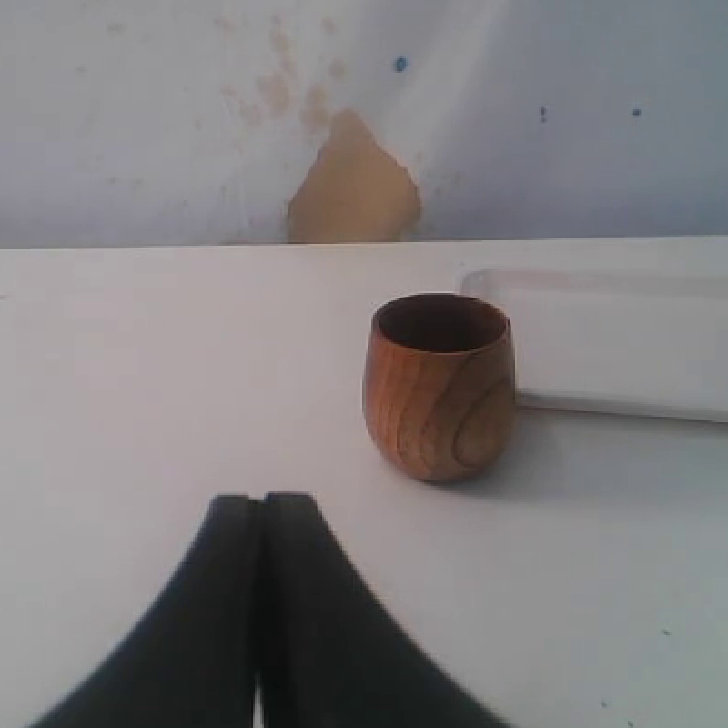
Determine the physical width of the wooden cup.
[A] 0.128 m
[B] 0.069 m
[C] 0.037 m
[B]
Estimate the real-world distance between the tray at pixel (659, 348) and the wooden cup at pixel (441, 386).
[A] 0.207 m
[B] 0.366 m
[A]
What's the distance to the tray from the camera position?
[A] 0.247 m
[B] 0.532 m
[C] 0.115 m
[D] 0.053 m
[B]
